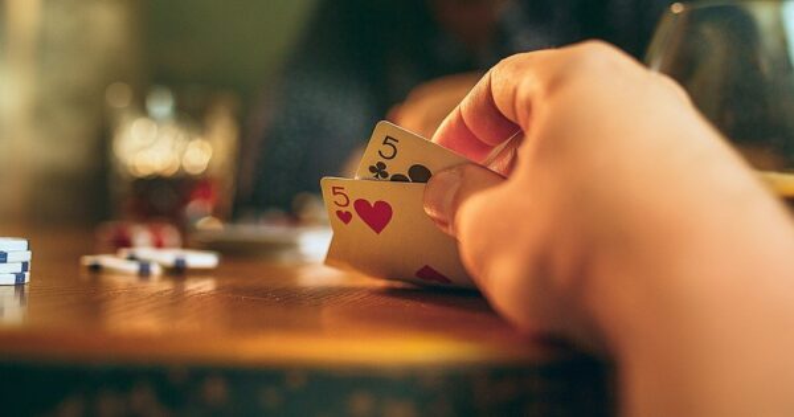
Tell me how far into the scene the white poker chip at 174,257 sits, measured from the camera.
0.508 meters.
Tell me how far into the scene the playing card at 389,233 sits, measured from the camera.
0.435 meters.
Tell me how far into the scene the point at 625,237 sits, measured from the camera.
0.320 meters.
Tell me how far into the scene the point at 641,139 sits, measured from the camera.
0.332 meters.
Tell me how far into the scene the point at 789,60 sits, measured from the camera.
0.473 meters.
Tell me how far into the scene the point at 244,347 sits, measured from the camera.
0.316 meters.
